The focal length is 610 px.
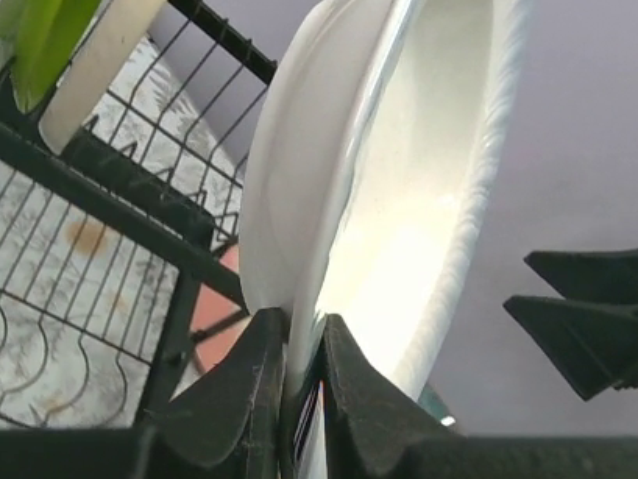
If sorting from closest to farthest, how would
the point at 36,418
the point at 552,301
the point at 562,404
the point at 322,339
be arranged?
the point at 322,339 → the point at 552,301 → the point at 36,418 → the point at 562,404

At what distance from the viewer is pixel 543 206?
0.66 metres

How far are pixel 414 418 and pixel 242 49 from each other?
1.344ft

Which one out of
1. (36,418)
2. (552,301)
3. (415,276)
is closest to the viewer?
(415,276)

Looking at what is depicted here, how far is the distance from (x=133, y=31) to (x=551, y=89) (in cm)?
49.5

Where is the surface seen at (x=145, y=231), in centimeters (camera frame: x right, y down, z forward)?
(-8.7, -0.4, 30.5)

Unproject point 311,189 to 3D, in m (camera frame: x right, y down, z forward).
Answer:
(-0.002, -0.011, 0.139)

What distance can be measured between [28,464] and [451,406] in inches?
32.33

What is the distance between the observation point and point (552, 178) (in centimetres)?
64.3

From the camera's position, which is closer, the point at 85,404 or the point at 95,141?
the point at 85,404

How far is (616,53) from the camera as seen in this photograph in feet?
1.90

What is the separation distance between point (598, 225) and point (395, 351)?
1.558 ft

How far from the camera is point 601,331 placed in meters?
0.39

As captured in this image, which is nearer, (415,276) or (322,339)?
(322,339)

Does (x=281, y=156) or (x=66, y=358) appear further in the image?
(x=66, y=358)

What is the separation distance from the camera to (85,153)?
551 millimetres

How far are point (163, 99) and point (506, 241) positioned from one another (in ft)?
1.42

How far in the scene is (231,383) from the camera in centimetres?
9.7

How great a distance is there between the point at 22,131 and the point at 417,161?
0.18m

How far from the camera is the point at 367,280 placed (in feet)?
0.77

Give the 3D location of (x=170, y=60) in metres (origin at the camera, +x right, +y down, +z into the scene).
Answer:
(-0.196, -0.237, 0.808)

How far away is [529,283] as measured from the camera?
69.2 centimetres

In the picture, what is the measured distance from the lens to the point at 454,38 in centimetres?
22.1
